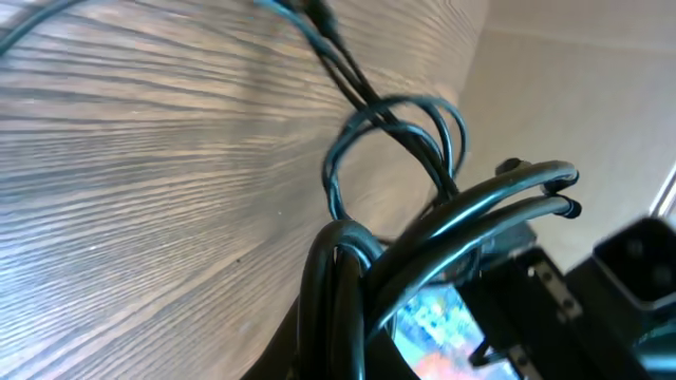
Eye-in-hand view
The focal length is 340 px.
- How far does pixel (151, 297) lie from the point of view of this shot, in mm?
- 220 millimeters.
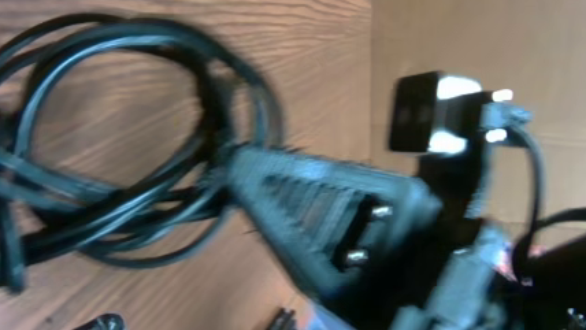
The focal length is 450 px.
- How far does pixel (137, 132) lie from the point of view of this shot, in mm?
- 309 millimeters.
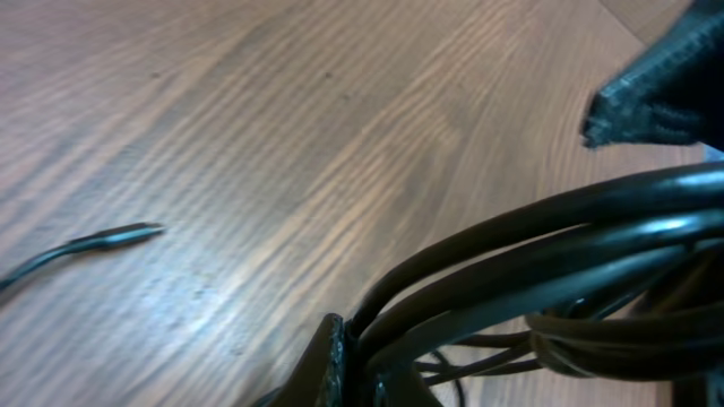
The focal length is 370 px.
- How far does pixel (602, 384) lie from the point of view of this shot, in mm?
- 302 millimeters.
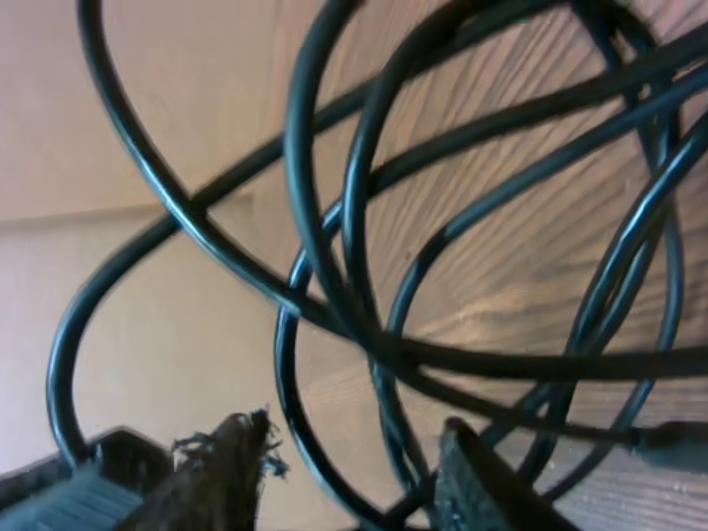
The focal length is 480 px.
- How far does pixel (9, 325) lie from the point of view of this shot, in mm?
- 826 millimeters.
